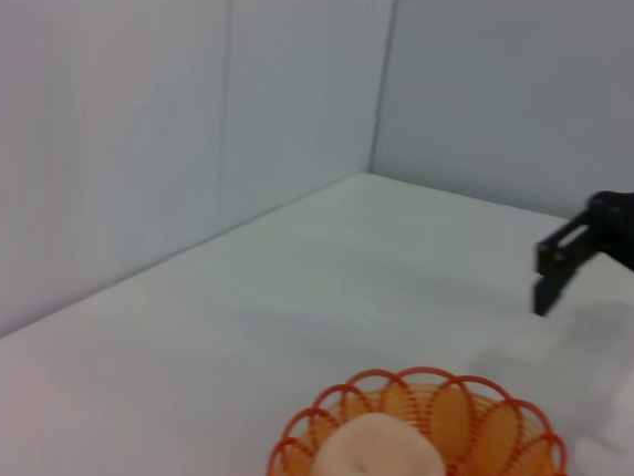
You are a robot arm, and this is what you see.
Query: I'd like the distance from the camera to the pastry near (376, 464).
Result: approx. 12 inches
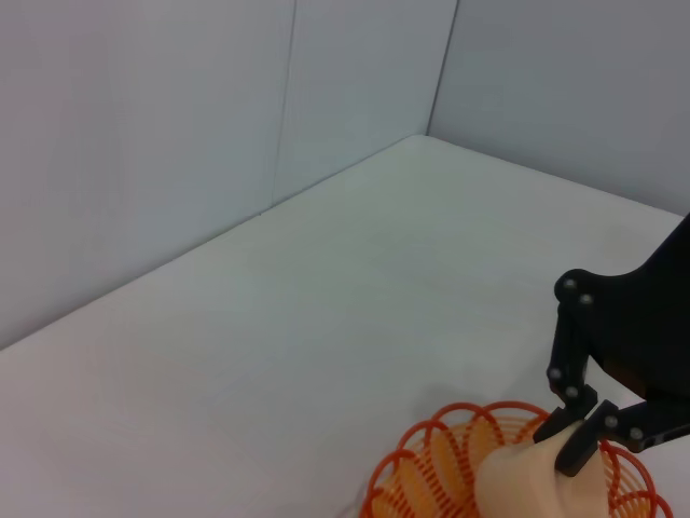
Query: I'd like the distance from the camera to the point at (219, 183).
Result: approx. 22 inches
